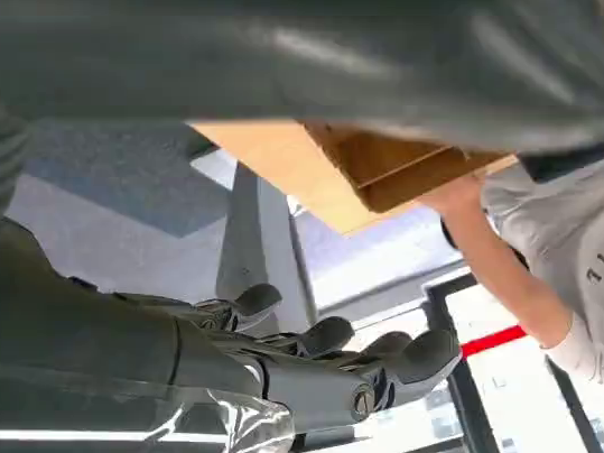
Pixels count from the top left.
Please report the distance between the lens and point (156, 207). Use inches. That's 80.9 in.
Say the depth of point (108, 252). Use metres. Maybe 2.299 m.
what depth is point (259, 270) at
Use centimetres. Around 148.4 cm.
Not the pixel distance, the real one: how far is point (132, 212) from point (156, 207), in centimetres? ~9.5 cm
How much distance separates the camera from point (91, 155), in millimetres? It's 1688 mm away.
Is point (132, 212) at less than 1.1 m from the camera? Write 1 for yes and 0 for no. 0
